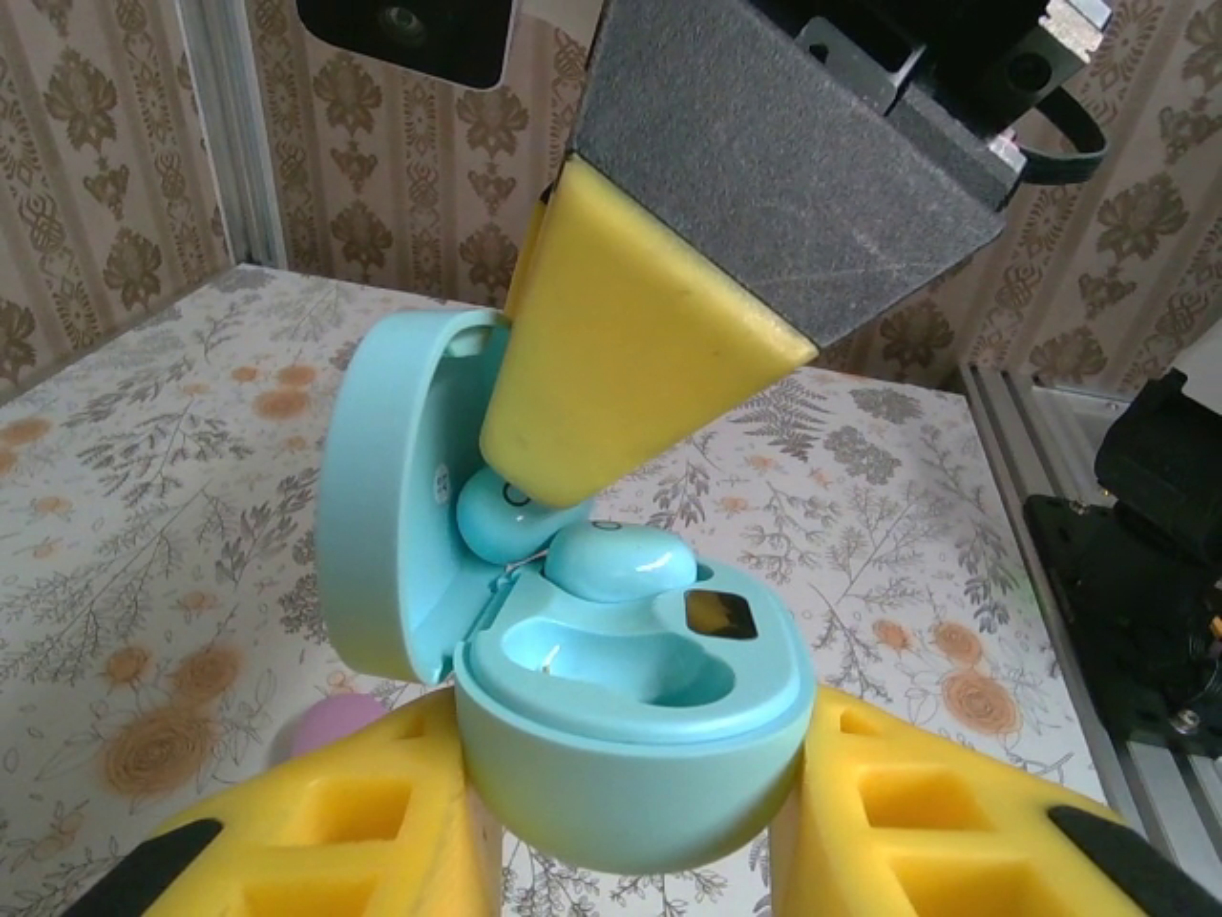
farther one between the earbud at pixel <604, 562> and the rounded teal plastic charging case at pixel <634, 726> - the earbud
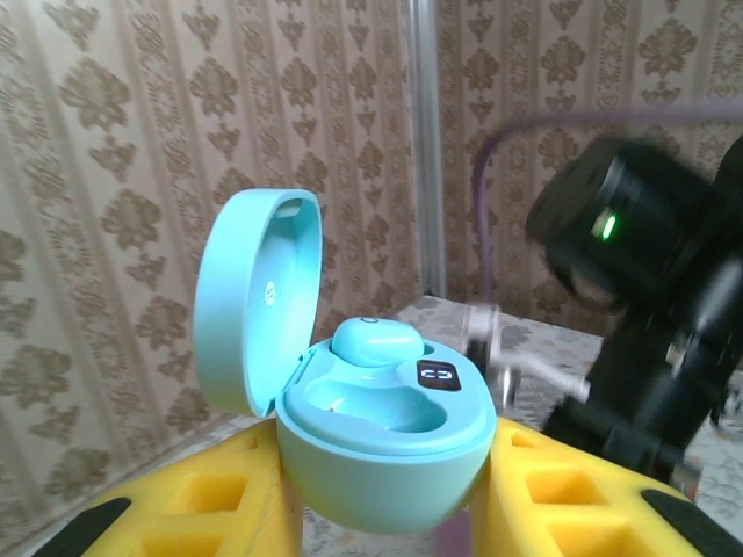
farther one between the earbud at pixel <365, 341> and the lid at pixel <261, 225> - the earbud
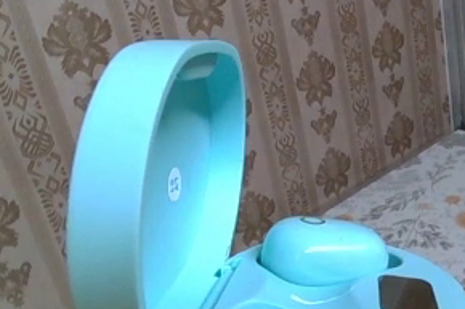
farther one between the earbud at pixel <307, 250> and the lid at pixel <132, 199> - the earbud
